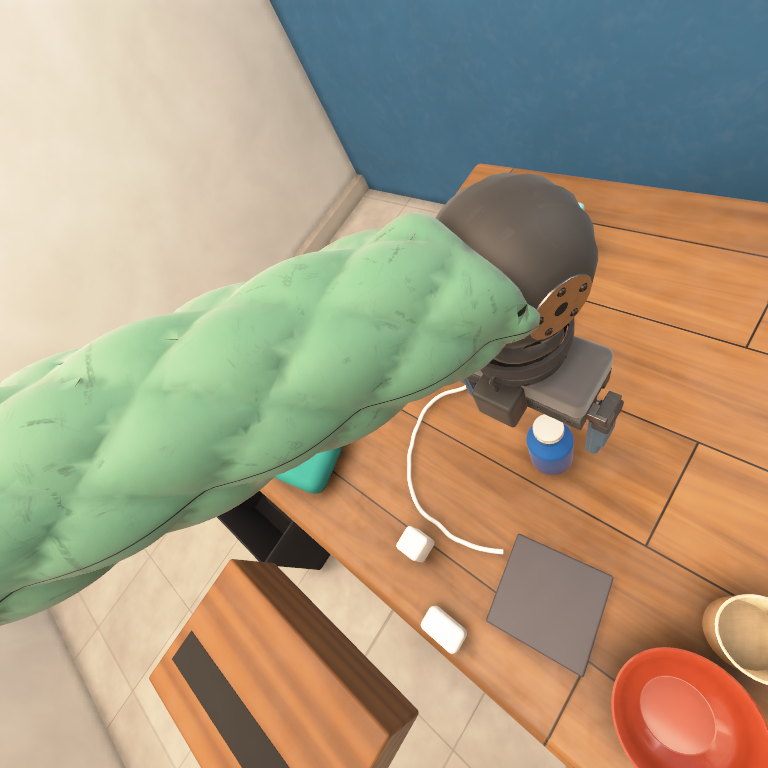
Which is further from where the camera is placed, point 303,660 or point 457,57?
point 457,57

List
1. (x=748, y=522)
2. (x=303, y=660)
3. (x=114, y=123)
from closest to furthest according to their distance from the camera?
(x=748, y=522), (x=303, y=660), (x=114, y=123)

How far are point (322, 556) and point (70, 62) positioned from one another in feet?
5.07

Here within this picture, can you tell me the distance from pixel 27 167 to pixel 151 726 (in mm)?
1694

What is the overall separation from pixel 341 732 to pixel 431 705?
67.1 centimetres

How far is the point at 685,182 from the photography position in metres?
1.13

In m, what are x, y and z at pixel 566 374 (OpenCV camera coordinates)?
(0.120, -0.006, 0.274)

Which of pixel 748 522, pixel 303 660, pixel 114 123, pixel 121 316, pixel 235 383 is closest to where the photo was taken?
pixel 235 383

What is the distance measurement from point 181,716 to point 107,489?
70.8 cm

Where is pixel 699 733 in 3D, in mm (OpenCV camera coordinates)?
(297, 329, 392)

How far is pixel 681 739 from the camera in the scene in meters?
0.40

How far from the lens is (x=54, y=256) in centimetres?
125.1

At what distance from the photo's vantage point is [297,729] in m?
0.56

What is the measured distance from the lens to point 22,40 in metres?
1.03

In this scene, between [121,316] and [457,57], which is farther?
[121,316]

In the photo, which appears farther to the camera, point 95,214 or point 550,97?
point 95,214

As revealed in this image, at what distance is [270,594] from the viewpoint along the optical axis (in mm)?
676

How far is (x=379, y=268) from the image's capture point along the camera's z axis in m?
0.16

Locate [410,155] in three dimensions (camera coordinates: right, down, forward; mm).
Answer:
(106, -913, 1667)

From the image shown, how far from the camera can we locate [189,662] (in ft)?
2.15

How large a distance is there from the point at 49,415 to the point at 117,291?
1549 millimetres

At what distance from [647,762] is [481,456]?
33.4 centimetres

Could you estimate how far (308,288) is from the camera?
0.16 m
